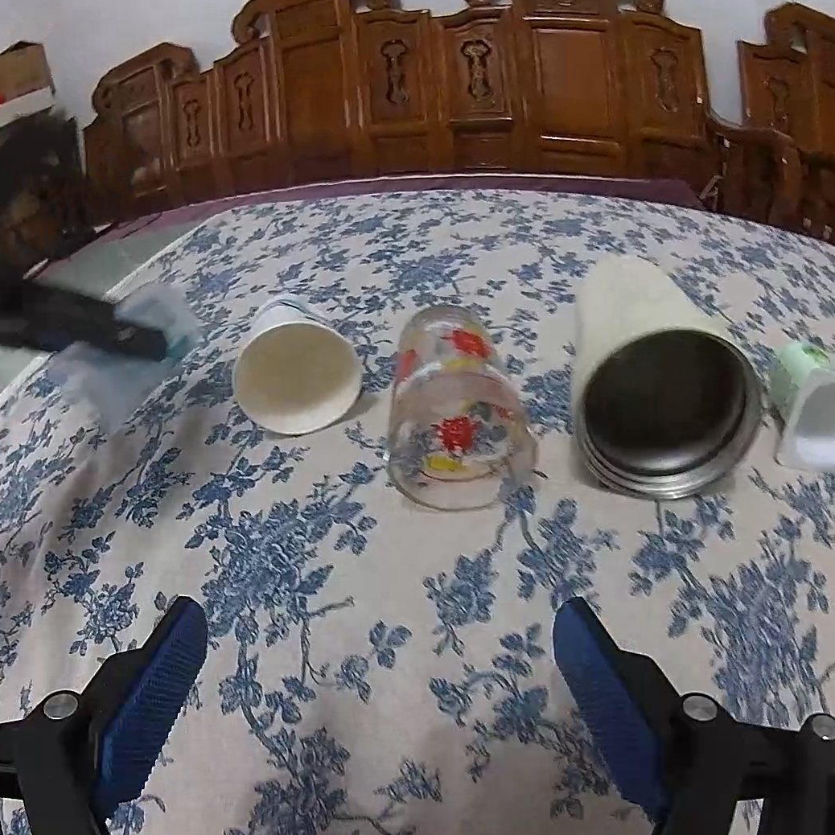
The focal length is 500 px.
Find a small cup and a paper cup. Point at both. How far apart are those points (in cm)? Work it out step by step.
Small cup: pixel (461, 438), depth ≈ 25.9 cm
Paper cup: pixel (295, 376), depth ≈ 27.4 cm
Offset in the image plane ≈ 9.8 cm
Depth offset = 27.4 - 25.9 = 1.5 cm
Straight-line distance = sqrt(offset in the image plane^2 + depth offset^2) = sqrt(9.8^2 + 1.5^2) = 9.9 cm
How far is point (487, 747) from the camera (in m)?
0.16
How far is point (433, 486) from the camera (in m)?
0.24
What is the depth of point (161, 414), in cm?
33.4
